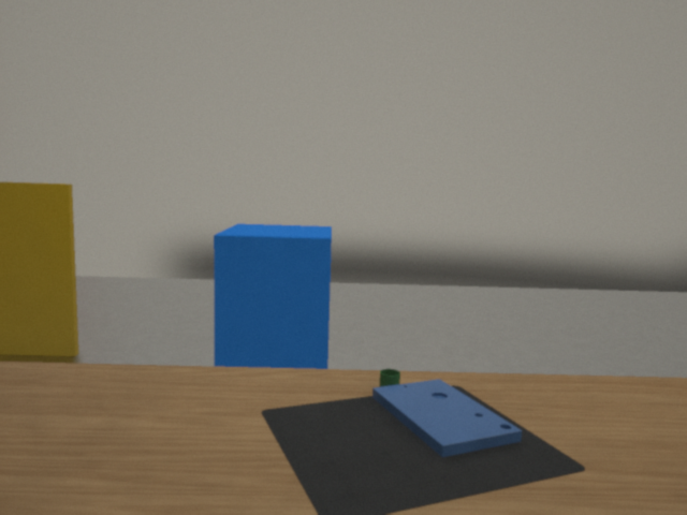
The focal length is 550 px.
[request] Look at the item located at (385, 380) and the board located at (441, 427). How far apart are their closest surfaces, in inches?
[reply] 0.4
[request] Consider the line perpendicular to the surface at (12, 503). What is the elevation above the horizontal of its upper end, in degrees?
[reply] 90
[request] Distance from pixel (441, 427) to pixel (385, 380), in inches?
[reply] 6.3
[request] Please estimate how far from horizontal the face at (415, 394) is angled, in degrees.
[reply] 0
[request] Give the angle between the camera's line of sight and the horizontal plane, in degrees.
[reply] 8
